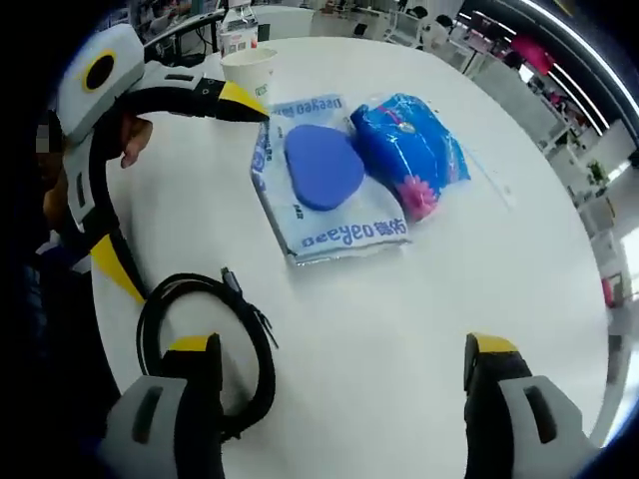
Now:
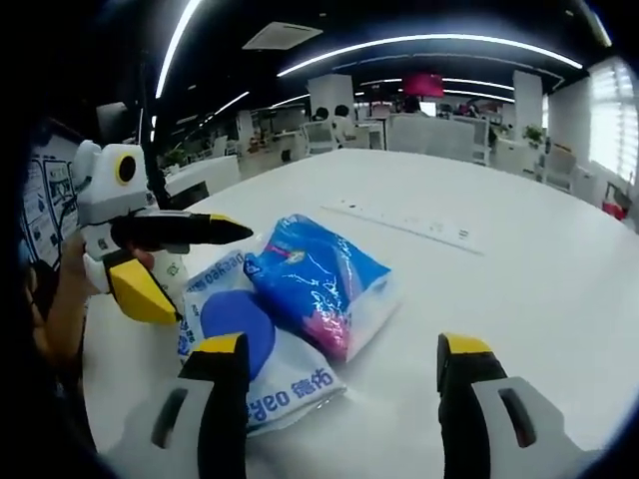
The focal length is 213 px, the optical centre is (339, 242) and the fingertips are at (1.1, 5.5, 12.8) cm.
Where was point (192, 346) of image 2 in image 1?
[268, 164]
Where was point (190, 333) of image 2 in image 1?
[269, 152]
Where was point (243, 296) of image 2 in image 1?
[338, 137]
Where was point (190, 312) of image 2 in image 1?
[274, 133]
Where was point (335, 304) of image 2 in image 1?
[432, 179]
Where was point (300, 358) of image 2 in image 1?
[383, 204]
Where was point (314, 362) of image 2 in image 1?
[394, 212]
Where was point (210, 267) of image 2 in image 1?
[304, 100]
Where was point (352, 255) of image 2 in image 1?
[457, 153]
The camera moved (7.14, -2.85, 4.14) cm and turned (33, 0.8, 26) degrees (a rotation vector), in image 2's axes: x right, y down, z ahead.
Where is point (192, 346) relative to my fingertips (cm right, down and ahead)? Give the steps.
Same point in image 1: (268, 164)
Lens distortion: too large to triangulate
Estimated depth ≈ 15.2 cm
Right of the camera ≈ -14.5 cm
Down from the camera ≈ 10.2 cm
From the fingertips = (right, down, depth) − fingertips = (-14.5, 10.2, 15.2) − (1.1, 5.5, 12.8) = (-15.6, 4.7, 2.4) cm
Between the fingers? no
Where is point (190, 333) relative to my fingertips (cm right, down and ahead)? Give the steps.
Same point in image 1: (269, 152)
Lens distortion: too large to triangulate
Estimated depth ≈ 16.2 cm
Right of the camera ≈ -15.3 cm
Down from the camera ≈ 9.3 cm
From the fingertips = (right, down, depth) − fingertips = (-15.3, 9.3, 16.2) − (1.1, 5.5, 12.8) = (-16.4, 3.8, 3.4) cm
Between the fingers? no
